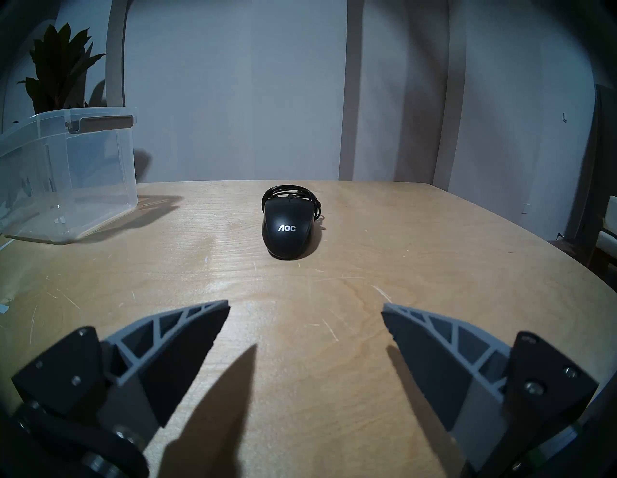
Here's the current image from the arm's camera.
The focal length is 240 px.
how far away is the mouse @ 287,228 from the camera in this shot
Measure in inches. ~9.1 inches
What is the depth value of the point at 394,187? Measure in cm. ~54.3 centimeters
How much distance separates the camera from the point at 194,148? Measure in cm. ~138.0 centimeters
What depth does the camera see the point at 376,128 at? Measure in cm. ~149.8 centimeters
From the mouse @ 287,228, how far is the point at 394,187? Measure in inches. ~15.8 inches
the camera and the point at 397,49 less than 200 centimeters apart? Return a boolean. True
